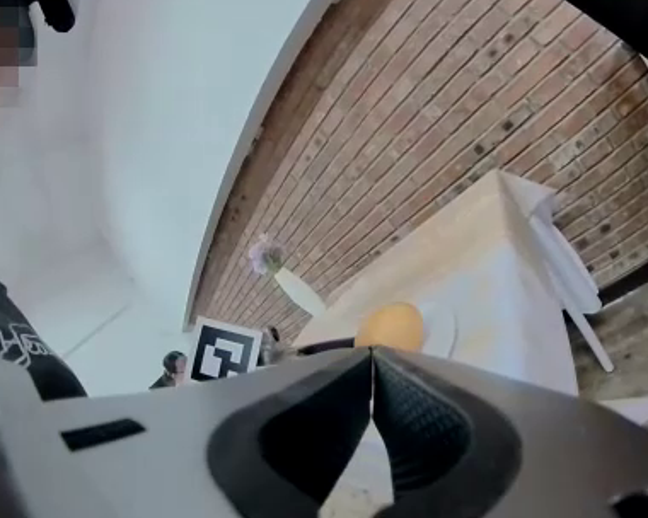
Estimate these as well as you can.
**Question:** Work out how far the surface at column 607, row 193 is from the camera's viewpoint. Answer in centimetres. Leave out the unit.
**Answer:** 47.2

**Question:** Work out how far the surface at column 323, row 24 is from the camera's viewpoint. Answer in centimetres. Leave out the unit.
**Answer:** 64.8

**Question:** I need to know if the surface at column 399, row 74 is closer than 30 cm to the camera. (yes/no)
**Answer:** no

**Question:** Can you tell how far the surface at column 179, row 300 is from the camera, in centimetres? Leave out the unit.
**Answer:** 245.1

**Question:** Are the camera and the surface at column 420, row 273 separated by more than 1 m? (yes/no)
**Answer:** no

